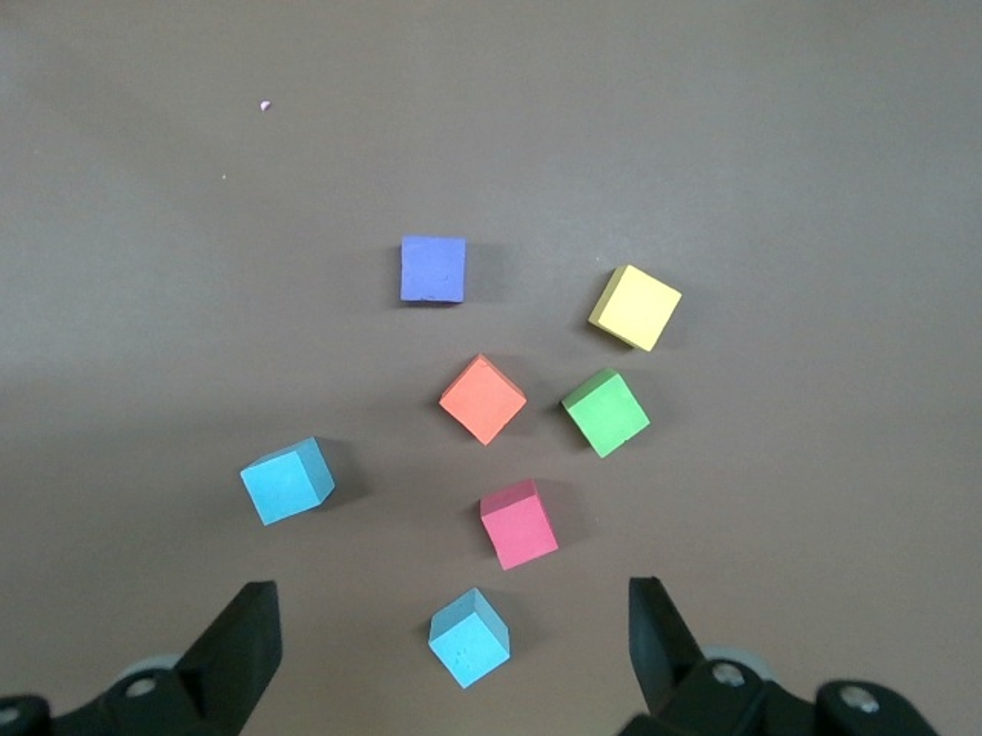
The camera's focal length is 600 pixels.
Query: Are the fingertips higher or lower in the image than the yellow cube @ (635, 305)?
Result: lower
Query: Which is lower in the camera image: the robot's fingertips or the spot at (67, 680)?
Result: the spot at (67, 680)
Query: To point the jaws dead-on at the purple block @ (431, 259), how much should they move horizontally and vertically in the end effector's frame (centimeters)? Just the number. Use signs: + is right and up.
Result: -4.3, +11.7
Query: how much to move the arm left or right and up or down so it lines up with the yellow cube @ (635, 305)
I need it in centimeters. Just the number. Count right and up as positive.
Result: +14.7, +7.4
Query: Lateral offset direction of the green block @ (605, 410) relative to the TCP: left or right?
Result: right
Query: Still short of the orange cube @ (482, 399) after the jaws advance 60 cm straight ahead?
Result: no
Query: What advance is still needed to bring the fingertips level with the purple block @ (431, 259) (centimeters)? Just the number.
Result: 40.5
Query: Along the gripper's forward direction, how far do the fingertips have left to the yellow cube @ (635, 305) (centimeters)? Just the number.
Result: 40.1
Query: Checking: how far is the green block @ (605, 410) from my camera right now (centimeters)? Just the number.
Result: 56.1
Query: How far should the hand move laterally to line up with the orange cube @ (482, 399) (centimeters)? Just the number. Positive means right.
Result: +0.3
